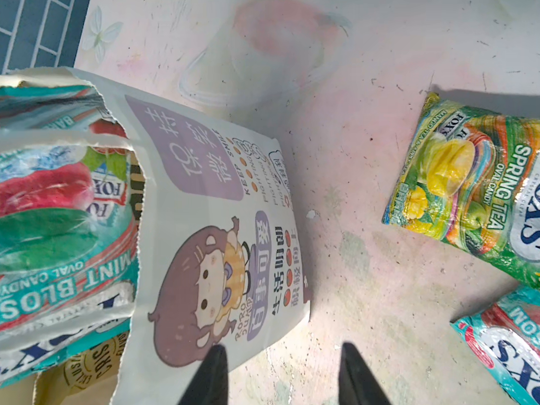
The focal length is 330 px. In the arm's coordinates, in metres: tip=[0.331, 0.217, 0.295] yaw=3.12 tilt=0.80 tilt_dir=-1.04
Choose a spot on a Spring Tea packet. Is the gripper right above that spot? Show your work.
Spring Tea packet: pixel (502, 180)
Going straight down, the gripper lands at: (403, 272)
Gap right in the picture ≈ 0.089 m
Gap up in the picture ≈ 0.077 m
Picture right, in the arm's axes = (cos(yaw), sin(yaw)) = (cos(3.12), sin(3.12)) = (-1.000, 0.022)
Picture up, in the arm's axes = (-sin(yaw), cos(yaw)) = (-0.022, -1.000)
Move = gap right × picture right + gap up × picture up = 0.089 × (-1.000, 0.022) + 0.077 × (-0.022, -1.000) = (-0.091, -0.075) m
Target = tip + move = (0.331, 0.217) + (-0.091, -0.075) = (0.240, 0.142) m
Length of the move = √((-0.091)² + (-0.075)²) = 0.118 m
Lined up (within 0.02 m)? 0.118 ≥ 0.02, so no
